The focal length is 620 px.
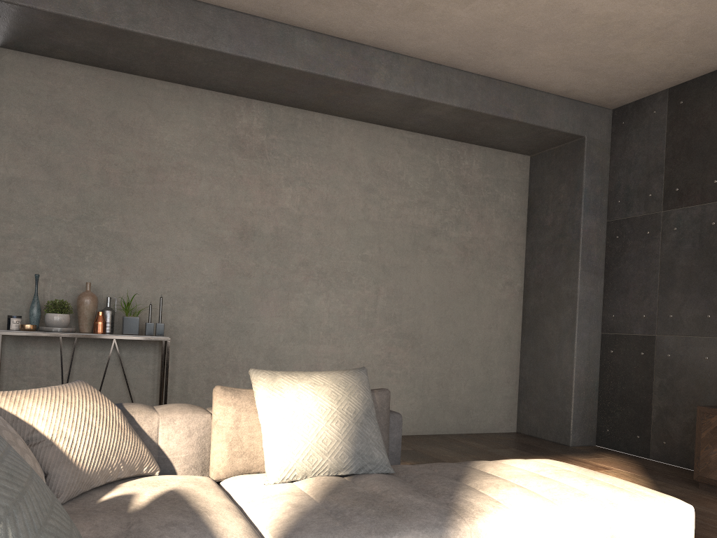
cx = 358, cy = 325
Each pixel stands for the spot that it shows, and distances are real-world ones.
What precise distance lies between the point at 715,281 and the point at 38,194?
4.98 m

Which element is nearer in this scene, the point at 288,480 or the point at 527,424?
the point at 288,480

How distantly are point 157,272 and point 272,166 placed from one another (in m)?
1.27

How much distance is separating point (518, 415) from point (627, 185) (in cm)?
236

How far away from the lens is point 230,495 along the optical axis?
2.28 meters

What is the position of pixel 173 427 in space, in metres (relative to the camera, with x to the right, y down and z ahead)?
(-0.73, 0.40, 2.42)

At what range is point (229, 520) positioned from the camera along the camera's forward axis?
185 cm

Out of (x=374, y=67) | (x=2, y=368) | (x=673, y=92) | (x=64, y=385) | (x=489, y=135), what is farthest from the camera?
(x=489, y=135)

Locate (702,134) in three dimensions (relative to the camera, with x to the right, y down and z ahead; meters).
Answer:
(2.66, -1.48, 4.78)

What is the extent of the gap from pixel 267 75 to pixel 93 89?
1.28 m

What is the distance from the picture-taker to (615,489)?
2.45m

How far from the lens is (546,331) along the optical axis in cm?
583

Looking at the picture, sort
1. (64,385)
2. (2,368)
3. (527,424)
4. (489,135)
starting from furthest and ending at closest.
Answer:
(527,424) > (489,135) > (2,368) > (64,385)

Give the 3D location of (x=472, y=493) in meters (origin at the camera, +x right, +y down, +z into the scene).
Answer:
(0.41, 0.61, 2.23)

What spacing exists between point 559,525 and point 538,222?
4.35 m

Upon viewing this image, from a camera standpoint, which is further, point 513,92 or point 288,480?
point 513,92

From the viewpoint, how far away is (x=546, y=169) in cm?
594

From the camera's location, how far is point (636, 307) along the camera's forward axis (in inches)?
207

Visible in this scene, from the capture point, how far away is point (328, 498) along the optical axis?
2.09 m

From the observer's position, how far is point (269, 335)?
509 cm

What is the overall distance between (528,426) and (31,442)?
4.92 m

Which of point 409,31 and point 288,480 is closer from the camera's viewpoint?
point 288,480

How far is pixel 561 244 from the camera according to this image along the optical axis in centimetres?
570
